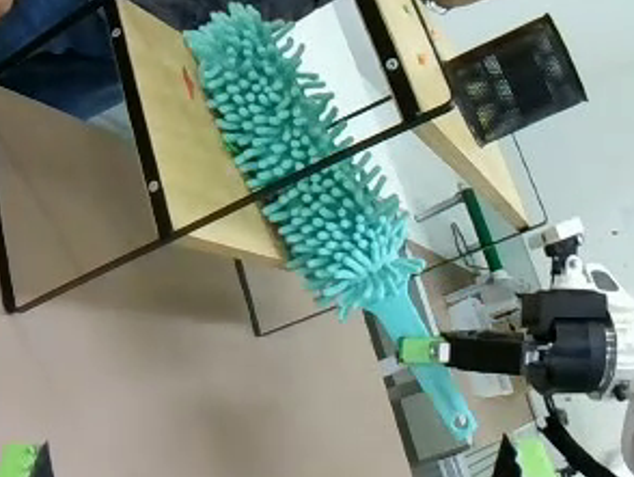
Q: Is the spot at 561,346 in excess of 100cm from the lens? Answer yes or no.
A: no
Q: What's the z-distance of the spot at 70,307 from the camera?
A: Roughly 65.4cm.
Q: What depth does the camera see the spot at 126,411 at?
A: 66.2cm, roughly.
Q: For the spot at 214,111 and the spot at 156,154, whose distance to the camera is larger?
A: That would be the spot at 214,111.
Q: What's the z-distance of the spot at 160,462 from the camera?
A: It's about 67.2cm away.
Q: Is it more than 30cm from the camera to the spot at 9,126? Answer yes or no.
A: yes
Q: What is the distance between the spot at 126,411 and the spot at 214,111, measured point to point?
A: Somewhere around 27.3cm.
